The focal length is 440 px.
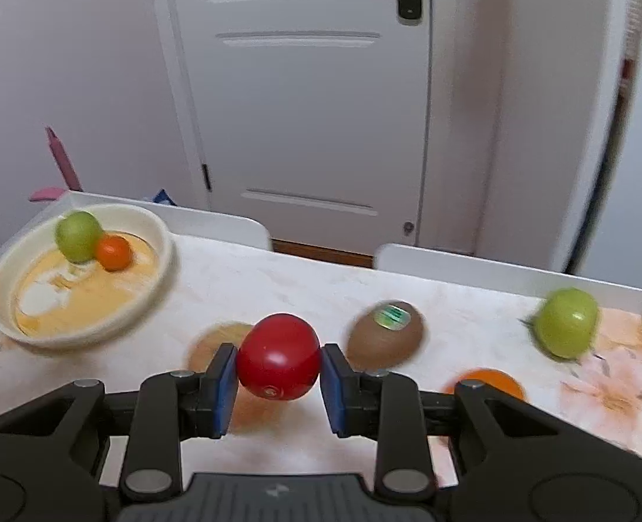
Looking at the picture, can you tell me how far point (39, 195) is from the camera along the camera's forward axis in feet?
2.052

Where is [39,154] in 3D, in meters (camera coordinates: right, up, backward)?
(-0.668, 0.255, -0.869)

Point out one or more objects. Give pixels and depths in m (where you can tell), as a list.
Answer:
- bowl (164, 256): 0.378 m
- kiwi (386, 335): 0.306 m
- green apple (565, 321): 0.295 m
- orange (493, 379)
- red round fruit (278, 356): 0.131 m

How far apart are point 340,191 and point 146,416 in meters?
1.364

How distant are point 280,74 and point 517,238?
864 mm

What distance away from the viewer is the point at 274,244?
1.634 meters

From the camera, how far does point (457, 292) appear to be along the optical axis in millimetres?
373

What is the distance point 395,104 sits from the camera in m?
1.158

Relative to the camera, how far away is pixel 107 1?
36.76 inches

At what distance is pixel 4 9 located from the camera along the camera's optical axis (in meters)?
0.644

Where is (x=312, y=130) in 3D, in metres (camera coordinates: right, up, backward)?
(-0.021, 0.397, -1.293)

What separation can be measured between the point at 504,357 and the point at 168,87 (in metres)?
1.334

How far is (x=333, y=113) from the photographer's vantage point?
123.6 centimetres

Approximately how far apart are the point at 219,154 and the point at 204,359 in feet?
4.267

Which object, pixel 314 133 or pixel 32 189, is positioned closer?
pixel 32 189

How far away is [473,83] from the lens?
3.427 feet

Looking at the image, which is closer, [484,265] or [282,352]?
[282,352]

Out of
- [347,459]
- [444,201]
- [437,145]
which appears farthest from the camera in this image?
[444,201]
